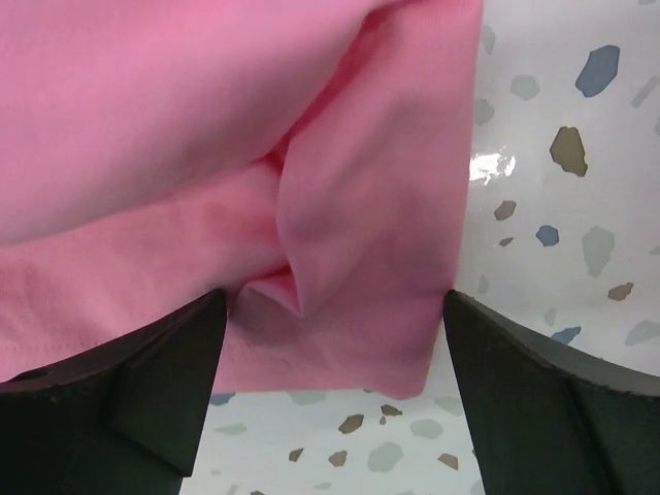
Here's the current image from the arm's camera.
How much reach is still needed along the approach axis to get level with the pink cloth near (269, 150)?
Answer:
2.4 centimetres from the fingertips.
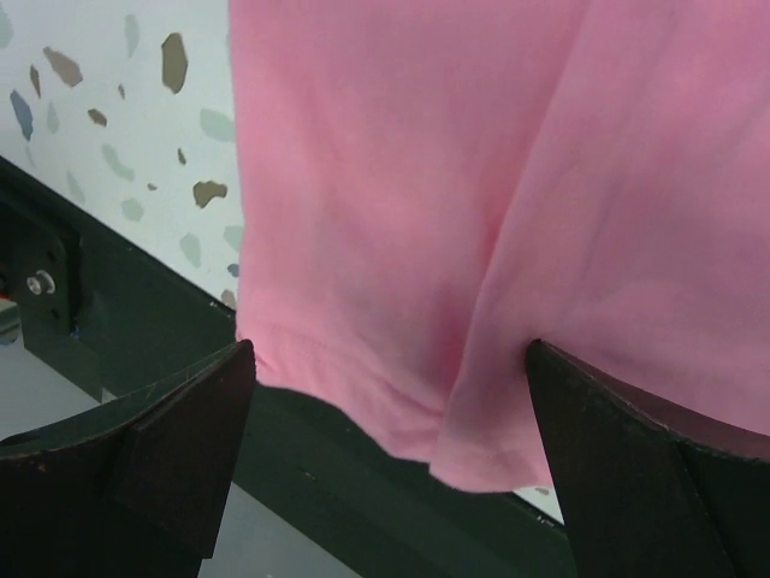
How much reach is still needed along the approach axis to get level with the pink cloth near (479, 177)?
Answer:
3.1 centimetres from the fingertips.
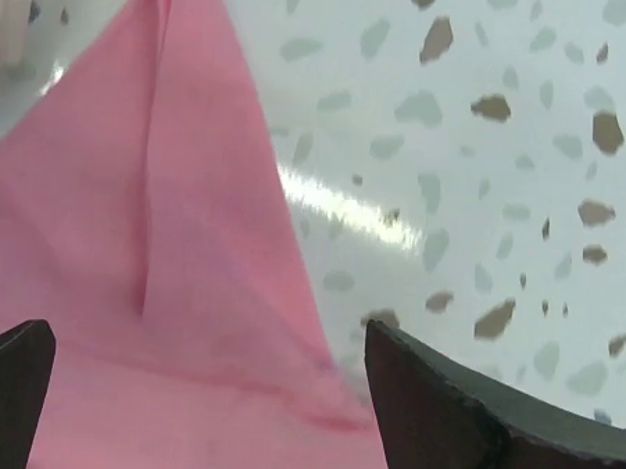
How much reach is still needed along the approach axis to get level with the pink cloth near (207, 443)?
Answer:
1.4 centimetres from the fingertips.
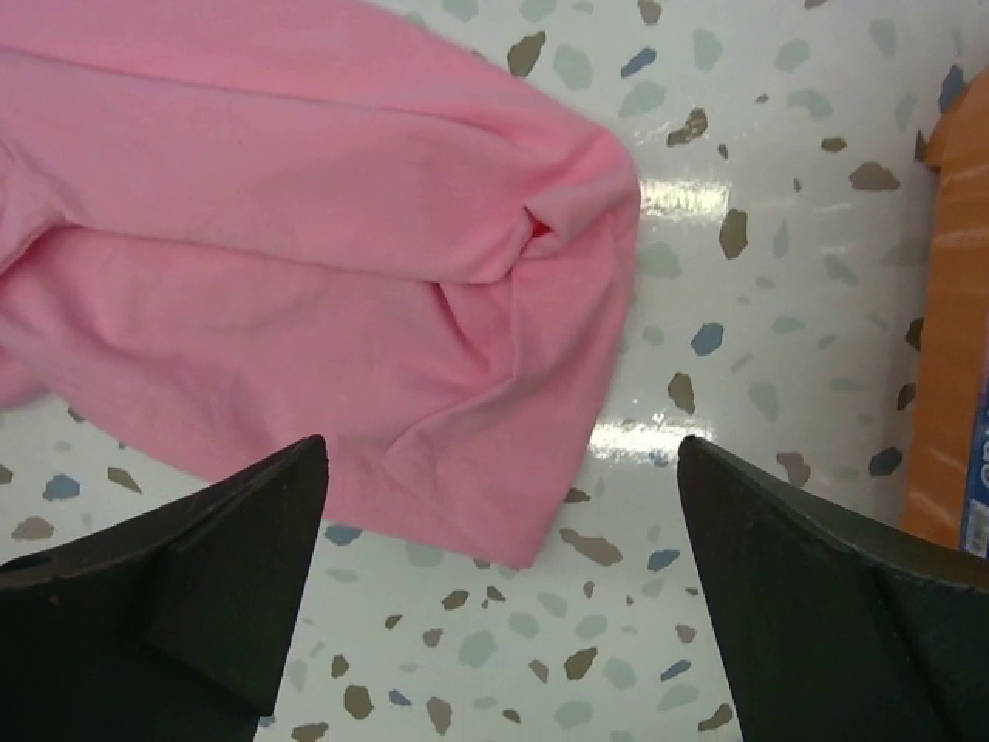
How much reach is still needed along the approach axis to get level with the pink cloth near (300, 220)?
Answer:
12.0 centimetres from the fingertips.
